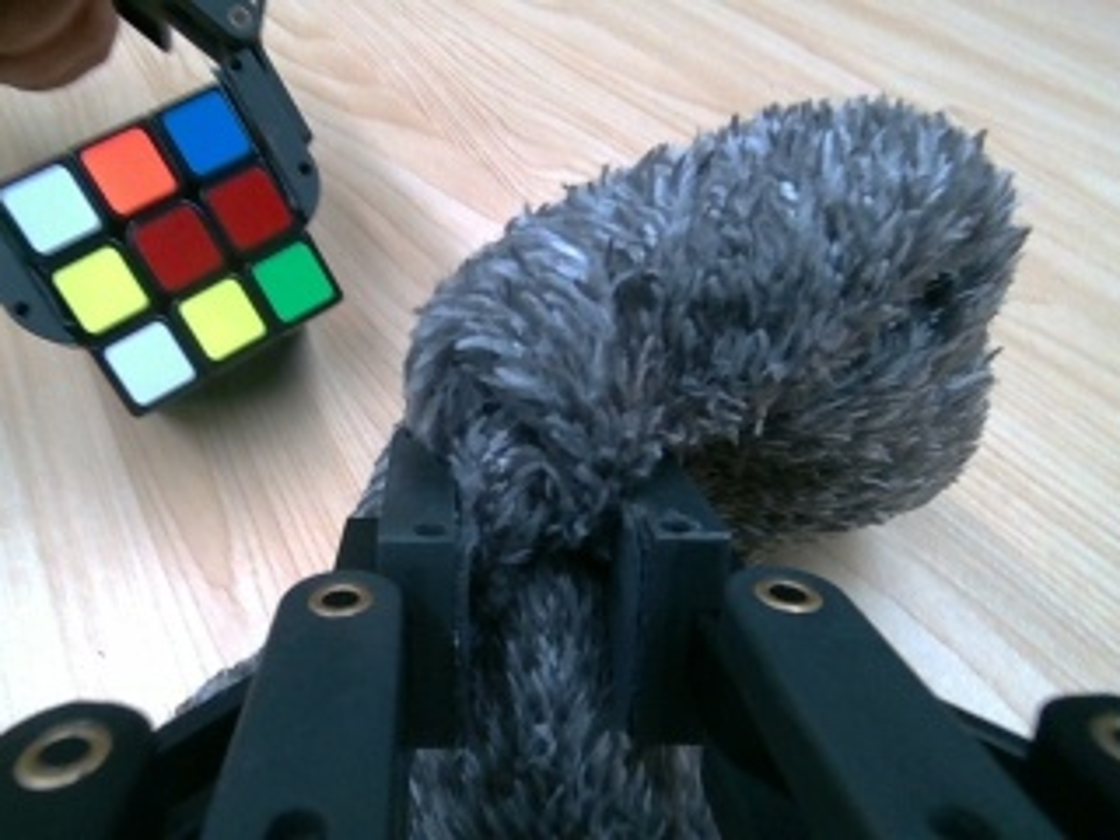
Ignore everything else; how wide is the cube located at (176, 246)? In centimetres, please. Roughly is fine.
5 cm
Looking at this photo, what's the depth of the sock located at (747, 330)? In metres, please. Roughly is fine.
0.08 m
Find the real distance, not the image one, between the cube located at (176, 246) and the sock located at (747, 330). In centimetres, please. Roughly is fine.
13 cm
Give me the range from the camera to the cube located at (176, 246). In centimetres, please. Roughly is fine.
17 cm
